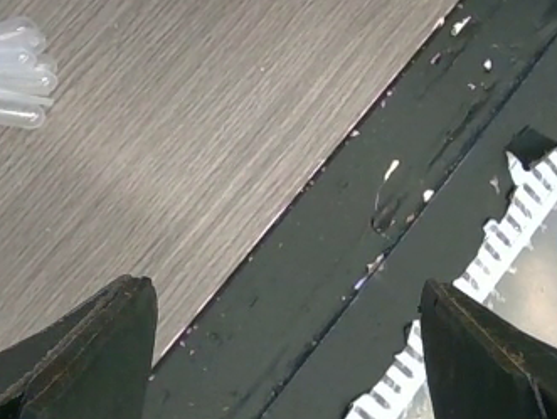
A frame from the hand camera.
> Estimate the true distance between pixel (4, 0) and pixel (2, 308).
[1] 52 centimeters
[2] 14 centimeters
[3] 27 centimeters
[2]
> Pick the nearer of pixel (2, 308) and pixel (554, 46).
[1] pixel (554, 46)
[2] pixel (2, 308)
[2]
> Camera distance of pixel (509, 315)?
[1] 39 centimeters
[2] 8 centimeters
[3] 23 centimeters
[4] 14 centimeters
[1]
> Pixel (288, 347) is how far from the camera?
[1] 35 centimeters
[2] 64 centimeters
[1]
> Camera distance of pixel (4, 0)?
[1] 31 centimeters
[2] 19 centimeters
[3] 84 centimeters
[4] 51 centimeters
[1]
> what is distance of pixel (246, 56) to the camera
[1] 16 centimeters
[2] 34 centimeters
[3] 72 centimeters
[2]
